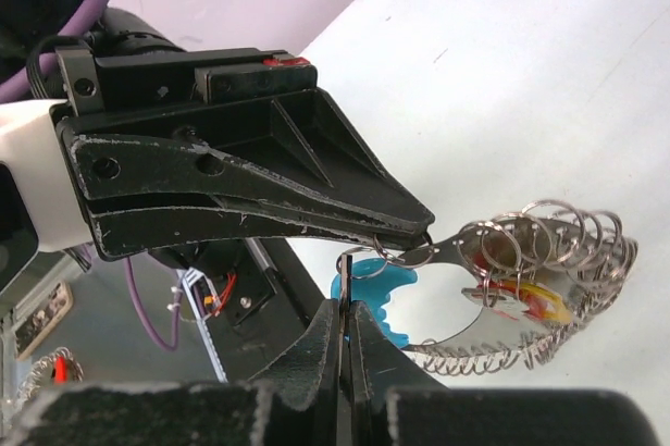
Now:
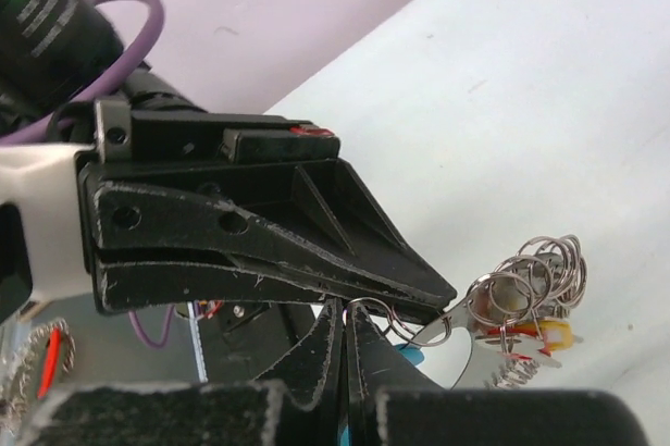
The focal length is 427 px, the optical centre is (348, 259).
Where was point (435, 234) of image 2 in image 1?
[425, 195]
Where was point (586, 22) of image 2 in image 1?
out of view
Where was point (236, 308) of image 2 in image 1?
[243, 299]
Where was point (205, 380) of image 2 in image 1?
[222, 374]
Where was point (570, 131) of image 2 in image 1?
[535, 80]
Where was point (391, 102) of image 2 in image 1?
[361, 84]
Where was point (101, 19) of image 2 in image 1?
out of view
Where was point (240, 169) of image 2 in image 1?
moved
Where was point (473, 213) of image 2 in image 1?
[458, 169]
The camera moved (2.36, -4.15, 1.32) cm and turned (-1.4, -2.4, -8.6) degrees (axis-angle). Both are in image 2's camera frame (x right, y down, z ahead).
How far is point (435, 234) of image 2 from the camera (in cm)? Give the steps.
In image 1: (425, 195)
Lens distortion: small
Without the rotation = (425, 195) rotated by (1.4, 2.4, 8.6) degrees = (454, 197)
Shift in y = 197 − 234 = -37 px
Pixels from centre = 197 − 259 = -62 px
Depth = (focal length × move down − pixels from centre × move ahead) / shift = (427 × (-4.15) − (-62) × 1.32) / (-37) = (-1772.05 − (-81.84)) / (-37) = -1690.21 / (-37) = 45.7 cm
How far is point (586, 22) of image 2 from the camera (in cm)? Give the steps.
In image 1: out of view, so can't triangulate
Depth ≈ 49.9 cm
